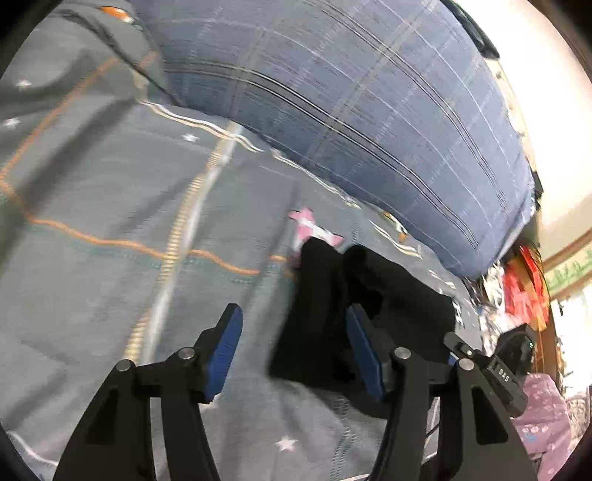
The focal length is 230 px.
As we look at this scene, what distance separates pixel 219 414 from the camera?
0.118 meters

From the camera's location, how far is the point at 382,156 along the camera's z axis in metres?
0.354

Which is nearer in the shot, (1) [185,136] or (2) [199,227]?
(2) [199,227]

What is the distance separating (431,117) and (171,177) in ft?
1.375

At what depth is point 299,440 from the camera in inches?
5.31

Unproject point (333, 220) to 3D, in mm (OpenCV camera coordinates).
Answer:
(51, -37, 299)

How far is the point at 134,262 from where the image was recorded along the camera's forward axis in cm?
13.4

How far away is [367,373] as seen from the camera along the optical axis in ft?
0.250

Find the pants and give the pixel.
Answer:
(326,315)

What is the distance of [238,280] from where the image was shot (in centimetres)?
17.9

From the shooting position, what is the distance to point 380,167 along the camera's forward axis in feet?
1.211

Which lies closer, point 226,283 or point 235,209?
point 226,283

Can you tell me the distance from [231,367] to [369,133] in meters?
0.368

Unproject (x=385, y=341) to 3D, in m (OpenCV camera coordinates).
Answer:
(0.037, 0.038, 0.082)

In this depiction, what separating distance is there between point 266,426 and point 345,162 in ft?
1.241

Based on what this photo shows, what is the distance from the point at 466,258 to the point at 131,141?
33.28 inches

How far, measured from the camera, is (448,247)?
534 mm

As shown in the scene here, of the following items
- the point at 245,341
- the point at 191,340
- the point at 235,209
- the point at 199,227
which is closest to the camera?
the point at 191,340
